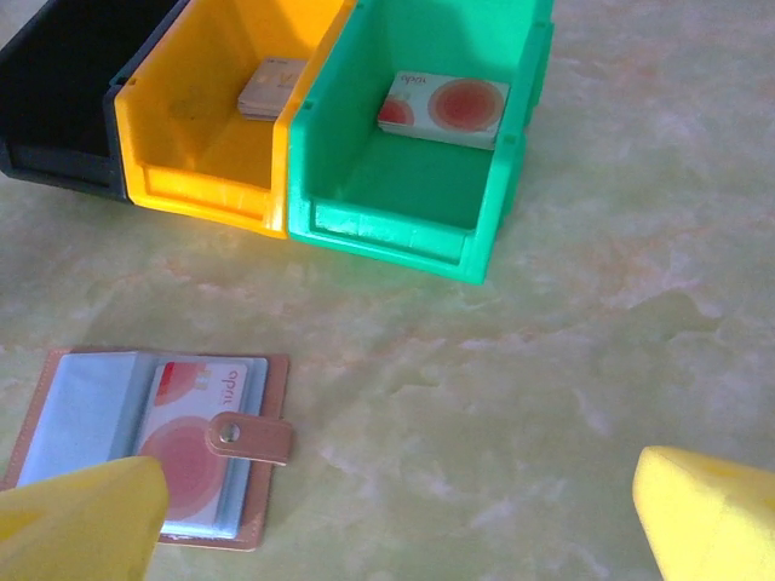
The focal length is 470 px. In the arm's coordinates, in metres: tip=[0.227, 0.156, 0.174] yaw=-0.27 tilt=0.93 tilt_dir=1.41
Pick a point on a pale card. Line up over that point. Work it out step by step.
Pale card: at (273, 87)
Going straight down, the gripper lands at: (448, 514)
Error right in the picture ≈ -0.114 m
Error up in the picture ≈ 0.308 m
Picture right, in the arm's axes = (cos(yaw), sin(yaw)) = (cos(-0.27), sin(-0.27)) = (0.964, -0.267)
Picture up, in the arm's axes = (-sin(yaw), cos(yaw)) = (0.267, 0.964)
Move = error right × picture right + error up × picture up = -0.114 × (0.964, -0.267) + 0.308 × (0.267, 0.964) = (-0.028, 0.327) m
New position = tip + move = (0.227, 0.156) + (-0.028, 0.327) = (0.199, 0.483) m
Length of the move = √((-0.028)² + 0.327²) = 0.328 m
Lined up before the move (within 0.02 m)? 0.328 ≥ 0.02, so no
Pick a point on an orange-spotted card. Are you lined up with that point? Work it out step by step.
Orange-spotted card: at (442, 107)
Going straight down, the gripper lands at: (448, 514)
Error right in the picture ≈ 0.016 m
Error up in the picture ≈ 0.264 m
Picture right, in the arm's axes = (cos(yaw), sin(yaw)) = (cos(-0.27), sin(-0.27)) = (0.964, -0.267)
Picture up, in the arm's axes = (-sin(yaw), cos(yaw)) = (0.267, 0.964)
Move = error right × picture right + error up × picture up = 0.016 × (0.964, -0.267) + 0.264 × (0.267, 0.964) = (0.086, 0.250) m
New position = tip + move = (0.227, 0.156) + (0.086, 0.250) = (0.313, 0.406) m
Length of the move = √(0.086² + 0.250²) = 0.264 m
Lined up (within 0.02 m)? 0.264 ≥ 0.02, so no
